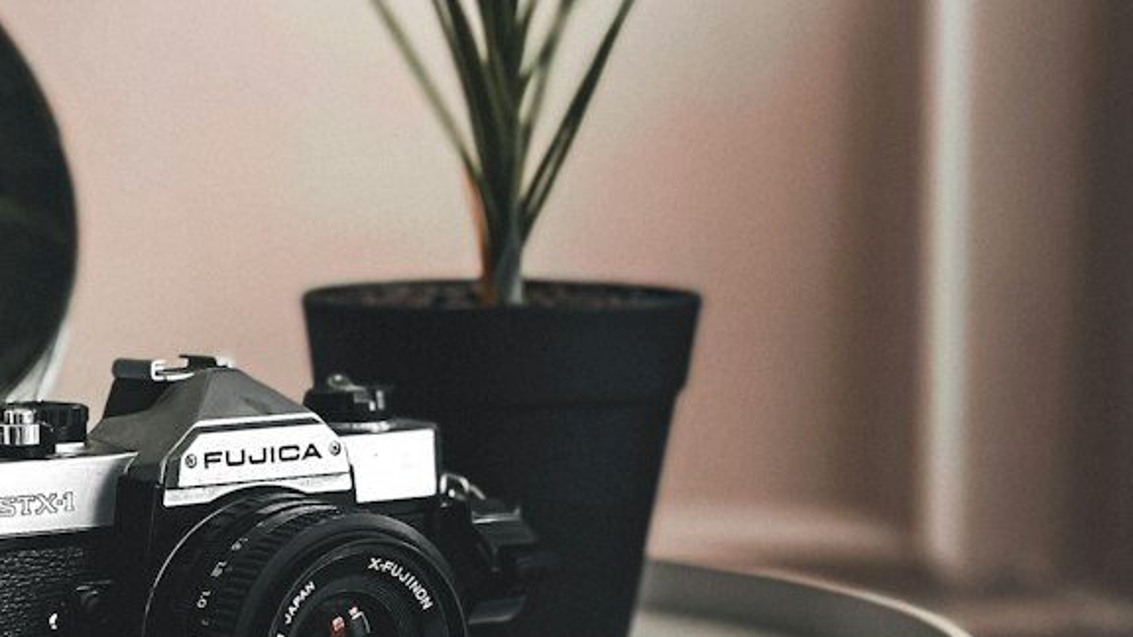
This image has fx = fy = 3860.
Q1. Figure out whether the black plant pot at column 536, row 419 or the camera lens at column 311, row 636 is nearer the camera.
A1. the camera lens

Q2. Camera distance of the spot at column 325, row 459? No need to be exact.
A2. 31 inches from the camera.

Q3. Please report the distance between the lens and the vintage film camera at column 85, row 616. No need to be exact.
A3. About 30 inches from the camera.

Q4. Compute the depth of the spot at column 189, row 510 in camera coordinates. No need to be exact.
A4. Roughly 30 inches from the viewpoint.

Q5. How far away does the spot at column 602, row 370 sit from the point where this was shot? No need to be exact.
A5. It's about 35 inches away.

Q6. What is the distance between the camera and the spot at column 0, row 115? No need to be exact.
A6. The spot at column 0, row 115 sits about 39 inches away.

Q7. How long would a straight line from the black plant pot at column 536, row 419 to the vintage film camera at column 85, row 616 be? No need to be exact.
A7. I'd say 6 inches.

